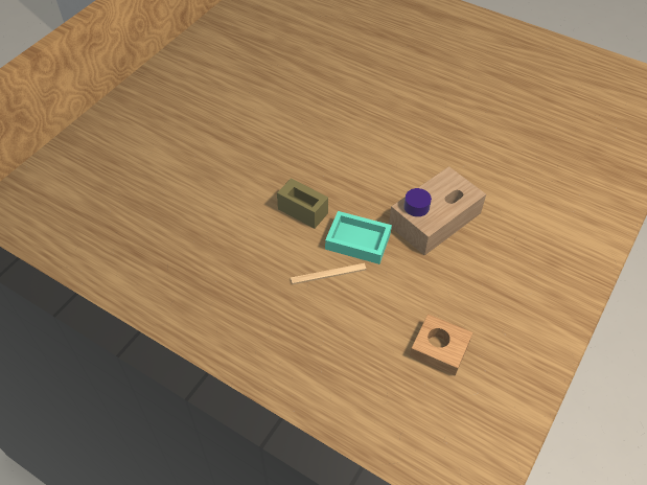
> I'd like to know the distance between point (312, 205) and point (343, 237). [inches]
About 2.7 inches.
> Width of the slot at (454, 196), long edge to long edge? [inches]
About 0.6 inches.
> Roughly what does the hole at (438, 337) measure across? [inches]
About 1.1 inches.
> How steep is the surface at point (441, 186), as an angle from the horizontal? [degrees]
About 0°.
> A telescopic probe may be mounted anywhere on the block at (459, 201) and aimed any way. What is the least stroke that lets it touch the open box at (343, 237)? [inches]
About 0.4 inches.
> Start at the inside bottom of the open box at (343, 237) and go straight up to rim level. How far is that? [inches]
About 0.6 inches.
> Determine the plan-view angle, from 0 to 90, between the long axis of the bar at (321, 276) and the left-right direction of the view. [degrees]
About 14°.
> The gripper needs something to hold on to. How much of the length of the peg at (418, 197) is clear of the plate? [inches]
About 0.8 inches.
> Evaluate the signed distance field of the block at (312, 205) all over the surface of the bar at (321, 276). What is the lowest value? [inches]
About 3.0 inches.
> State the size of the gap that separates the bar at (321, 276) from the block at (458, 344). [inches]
About 4.3 inches.
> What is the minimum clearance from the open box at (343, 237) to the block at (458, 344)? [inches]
About 4.2 inches.
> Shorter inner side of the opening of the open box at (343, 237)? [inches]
About 1.7 inches.
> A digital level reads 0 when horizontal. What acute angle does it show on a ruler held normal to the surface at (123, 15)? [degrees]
About 0°.
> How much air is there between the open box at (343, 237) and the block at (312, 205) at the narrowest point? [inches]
About 0.7 inches.
